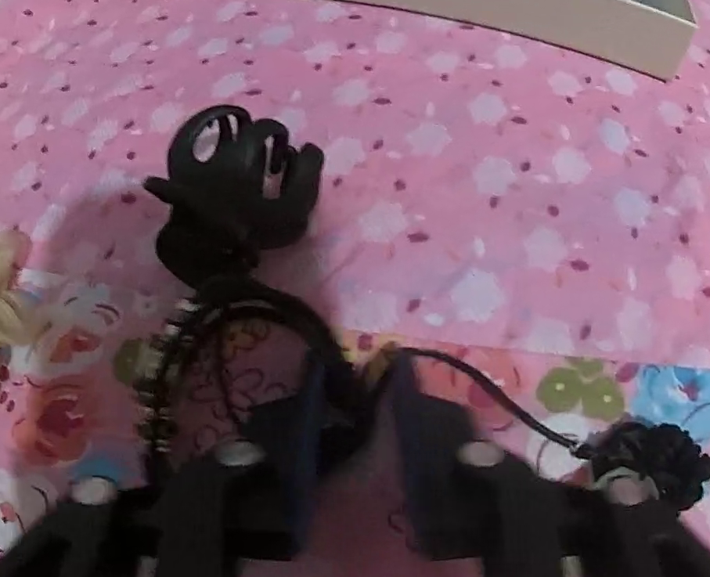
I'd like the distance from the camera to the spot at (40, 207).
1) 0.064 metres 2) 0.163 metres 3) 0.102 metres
2) 0.163 metres
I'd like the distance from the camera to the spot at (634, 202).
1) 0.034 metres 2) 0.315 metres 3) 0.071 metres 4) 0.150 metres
4) 0.150 metres
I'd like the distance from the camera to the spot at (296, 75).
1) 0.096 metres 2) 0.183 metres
2) 0.183 metres
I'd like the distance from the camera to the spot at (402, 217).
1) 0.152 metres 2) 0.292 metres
1) 0.152 metres
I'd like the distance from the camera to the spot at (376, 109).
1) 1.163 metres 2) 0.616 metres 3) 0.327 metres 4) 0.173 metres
4) 0.173 metres
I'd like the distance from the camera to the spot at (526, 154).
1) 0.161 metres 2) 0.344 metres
1) 0.161 metres
